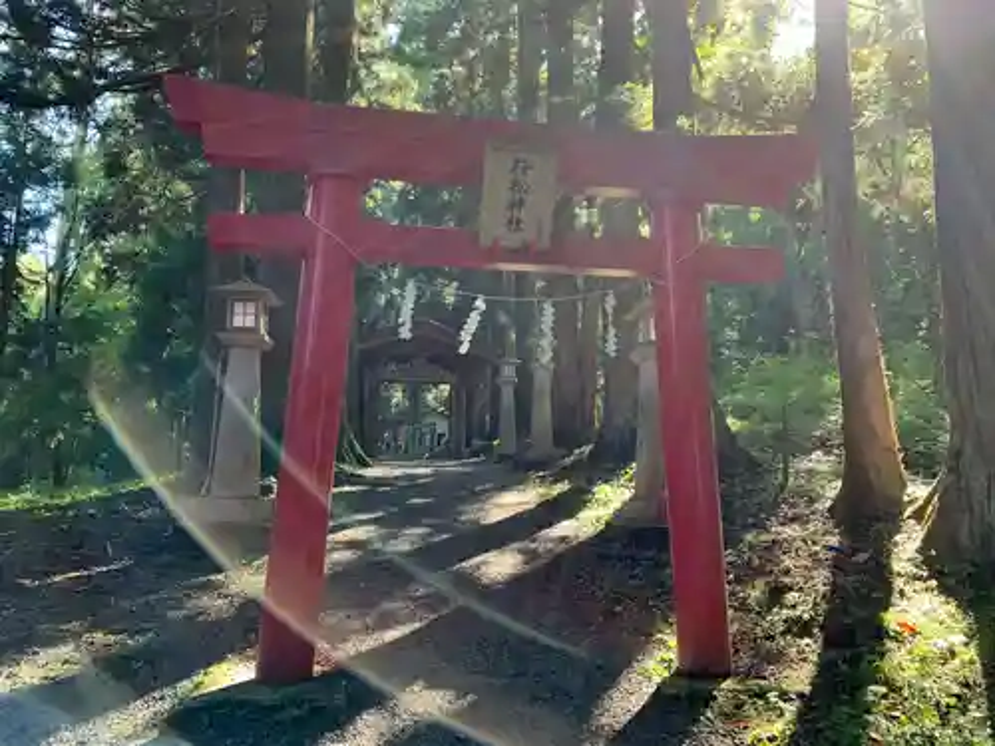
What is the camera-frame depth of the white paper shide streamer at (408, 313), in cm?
612.5
